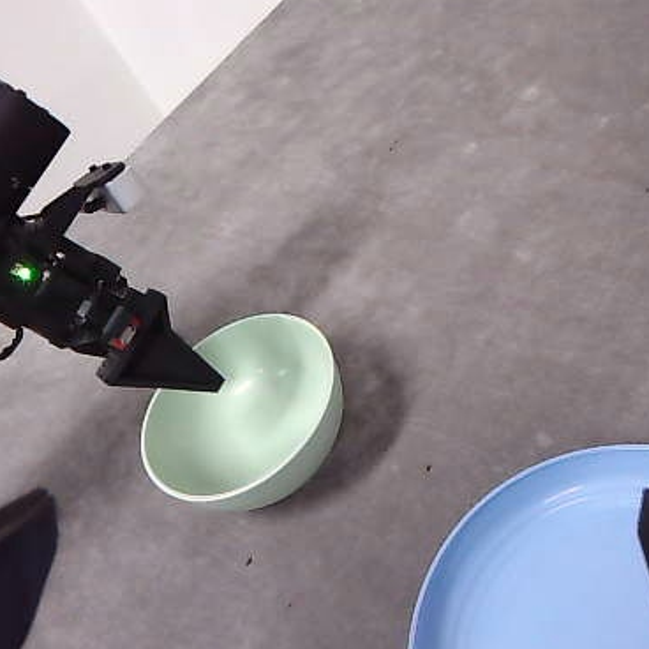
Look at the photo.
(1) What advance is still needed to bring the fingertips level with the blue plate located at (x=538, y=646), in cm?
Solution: 18.9
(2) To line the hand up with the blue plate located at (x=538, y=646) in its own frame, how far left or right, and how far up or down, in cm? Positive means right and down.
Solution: (8.9, 20.5)
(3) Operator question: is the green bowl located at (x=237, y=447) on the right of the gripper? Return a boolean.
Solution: false
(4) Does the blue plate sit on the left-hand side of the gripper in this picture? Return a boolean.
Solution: false
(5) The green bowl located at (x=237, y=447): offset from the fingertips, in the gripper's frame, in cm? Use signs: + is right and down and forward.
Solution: (-7.3, 19.5, 35.6)
